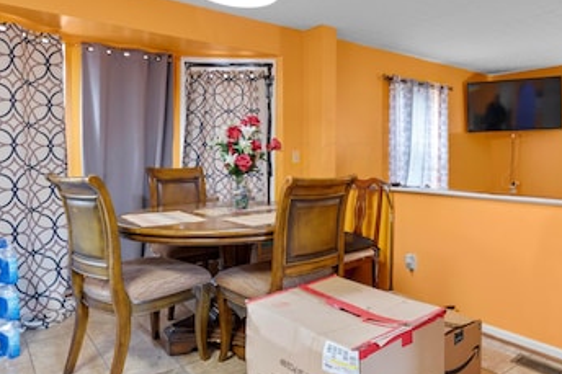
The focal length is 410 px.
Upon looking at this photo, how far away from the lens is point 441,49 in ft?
14.3

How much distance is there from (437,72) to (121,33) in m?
3.59

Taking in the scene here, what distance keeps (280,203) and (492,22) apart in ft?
9.23

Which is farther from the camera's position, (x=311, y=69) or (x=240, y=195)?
(x=311, y=69)

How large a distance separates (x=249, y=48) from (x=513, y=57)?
10.6 ft

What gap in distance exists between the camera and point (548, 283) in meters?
2.11

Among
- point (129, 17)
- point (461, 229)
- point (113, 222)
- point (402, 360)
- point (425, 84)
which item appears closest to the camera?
point (402, 360)

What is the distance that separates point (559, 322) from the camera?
6.84ft

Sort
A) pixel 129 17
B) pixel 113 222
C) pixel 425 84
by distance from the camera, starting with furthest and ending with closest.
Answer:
pixel 425 84
pixel 129 17
pixel 113 222

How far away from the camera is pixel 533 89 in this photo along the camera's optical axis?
474cm

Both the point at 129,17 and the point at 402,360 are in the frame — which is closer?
the point at 402,360

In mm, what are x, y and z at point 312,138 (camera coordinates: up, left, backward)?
(473, -333, -3876)

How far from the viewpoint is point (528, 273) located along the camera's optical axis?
7.21ft

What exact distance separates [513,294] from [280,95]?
2.59 meters

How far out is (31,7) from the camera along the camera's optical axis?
114 inches

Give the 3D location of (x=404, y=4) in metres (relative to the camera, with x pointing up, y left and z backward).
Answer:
(1.48, -1.00, -3.07)

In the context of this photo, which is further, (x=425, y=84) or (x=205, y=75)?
(x=425, y=84)

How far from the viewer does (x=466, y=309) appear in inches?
101

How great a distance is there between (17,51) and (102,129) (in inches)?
28.6

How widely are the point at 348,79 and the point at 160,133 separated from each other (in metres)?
1.87

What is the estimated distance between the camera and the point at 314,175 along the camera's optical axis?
3.90 m

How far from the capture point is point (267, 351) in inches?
68.7

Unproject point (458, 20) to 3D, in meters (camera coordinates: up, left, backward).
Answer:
(1.51, -1.61, -3.38)
